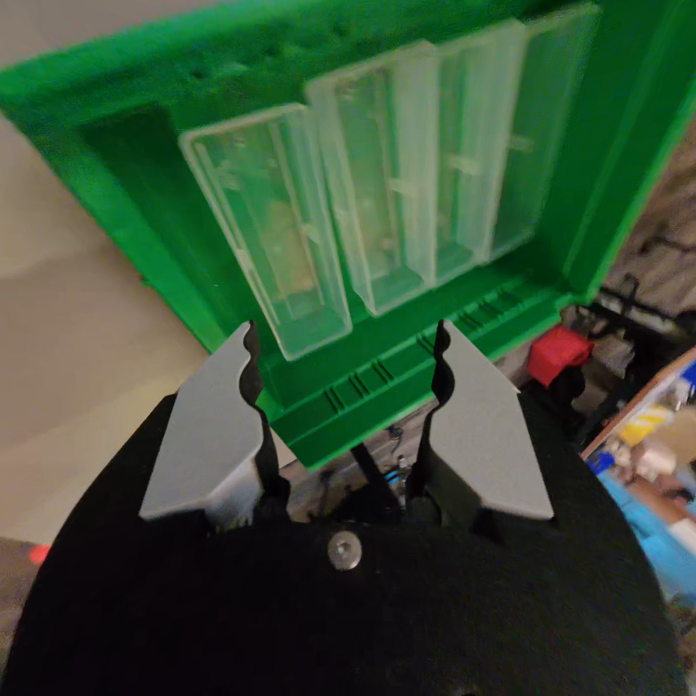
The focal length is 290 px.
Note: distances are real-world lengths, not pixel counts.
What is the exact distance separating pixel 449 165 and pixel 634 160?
11.3 cm

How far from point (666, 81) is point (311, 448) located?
30.3 centimetres

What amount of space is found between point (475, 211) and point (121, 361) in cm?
28.4

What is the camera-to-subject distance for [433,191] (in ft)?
0.62

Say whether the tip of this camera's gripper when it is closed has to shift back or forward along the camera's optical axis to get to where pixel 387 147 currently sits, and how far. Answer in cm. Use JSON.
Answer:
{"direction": "forward", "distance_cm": 4.2}

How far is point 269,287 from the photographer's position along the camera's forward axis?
219 millimetres

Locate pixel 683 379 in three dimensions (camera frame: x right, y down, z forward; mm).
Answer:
(1957, 185, 1705)

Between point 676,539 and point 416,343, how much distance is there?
590.8 cm

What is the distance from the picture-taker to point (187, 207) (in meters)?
0.17

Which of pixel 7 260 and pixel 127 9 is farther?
pixel 7 260

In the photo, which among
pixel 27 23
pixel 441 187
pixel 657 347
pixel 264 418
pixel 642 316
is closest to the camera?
pixel 264 418

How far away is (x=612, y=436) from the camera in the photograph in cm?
209.3

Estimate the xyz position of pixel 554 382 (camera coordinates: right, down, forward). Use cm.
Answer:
(162.5, 27.6, 230.3)

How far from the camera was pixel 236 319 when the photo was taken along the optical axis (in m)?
0.22

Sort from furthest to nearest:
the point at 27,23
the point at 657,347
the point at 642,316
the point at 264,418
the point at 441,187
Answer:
1. the point at 642,316
2. the point at 657,347
3. the point at 441,187
4. the point at 27,23
5. the point at 264,418

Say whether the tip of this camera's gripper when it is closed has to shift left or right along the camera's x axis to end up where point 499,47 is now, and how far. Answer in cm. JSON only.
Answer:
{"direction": "right", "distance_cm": 8.2}

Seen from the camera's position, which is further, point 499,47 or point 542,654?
point 499,47

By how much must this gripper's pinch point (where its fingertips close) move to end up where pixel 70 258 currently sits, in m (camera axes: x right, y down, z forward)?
(-0.149, -0.033, 0.004)

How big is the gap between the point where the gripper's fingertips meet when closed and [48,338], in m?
0.18

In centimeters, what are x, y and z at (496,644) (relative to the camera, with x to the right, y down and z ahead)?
(2.0, 4.1, 4.0)

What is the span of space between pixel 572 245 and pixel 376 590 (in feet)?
0.97

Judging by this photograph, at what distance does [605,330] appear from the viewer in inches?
97.53

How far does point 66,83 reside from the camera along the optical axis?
0.06 meters

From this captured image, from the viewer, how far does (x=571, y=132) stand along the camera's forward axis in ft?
0.67

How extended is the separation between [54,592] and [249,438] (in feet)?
0.13

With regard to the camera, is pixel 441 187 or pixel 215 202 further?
pixel 441 187

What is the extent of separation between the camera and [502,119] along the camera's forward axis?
0.605 feet
